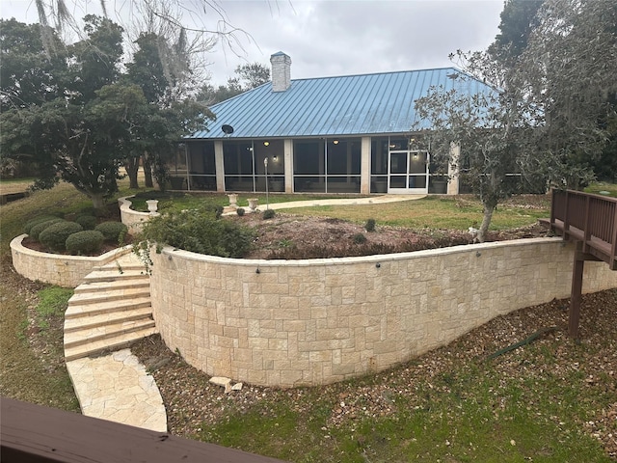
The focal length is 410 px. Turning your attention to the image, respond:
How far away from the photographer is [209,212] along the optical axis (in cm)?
864

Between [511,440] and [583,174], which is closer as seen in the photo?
[511,440]

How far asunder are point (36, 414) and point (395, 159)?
1937 cm

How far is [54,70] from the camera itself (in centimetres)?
1383

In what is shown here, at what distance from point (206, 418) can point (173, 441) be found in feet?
19.0

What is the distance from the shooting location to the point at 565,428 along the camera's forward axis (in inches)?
224

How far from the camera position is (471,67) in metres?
8.27

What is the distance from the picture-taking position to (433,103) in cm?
854

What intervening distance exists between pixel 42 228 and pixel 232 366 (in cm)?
922

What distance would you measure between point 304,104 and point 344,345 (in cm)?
1808

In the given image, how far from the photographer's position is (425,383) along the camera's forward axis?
6641 mm

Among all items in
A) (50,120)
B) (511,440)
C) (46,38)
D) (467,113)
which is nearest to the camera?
(46,38)

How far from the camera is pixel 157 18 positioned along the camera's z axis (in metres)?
3.40

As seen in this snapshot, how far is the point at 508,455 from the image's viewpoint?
529cm

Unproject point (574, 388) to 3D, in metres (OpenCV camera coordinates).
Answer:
(4.11, 2.43, 6.37)

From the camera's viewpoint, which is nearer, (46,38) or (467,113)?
(46,38)

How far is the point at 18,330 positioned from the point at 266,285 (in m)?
6.16

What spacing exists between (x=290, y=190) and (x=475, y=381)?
1538 centimetres

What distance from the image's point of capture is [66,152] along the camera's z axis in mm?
15023

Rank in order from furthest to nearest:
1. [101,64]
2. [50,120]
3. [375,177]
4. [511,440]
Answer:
[375,177]
[101,64]
[50,120]
[511,440]

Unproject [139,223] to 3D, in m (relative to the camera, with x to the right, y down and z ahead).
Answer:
(-5.01, -0.24, 12.18)

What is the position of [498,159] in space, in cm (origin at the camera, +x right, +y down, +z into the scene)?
(373, -141, 806)

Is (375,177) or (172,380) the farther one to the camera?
(375,177)
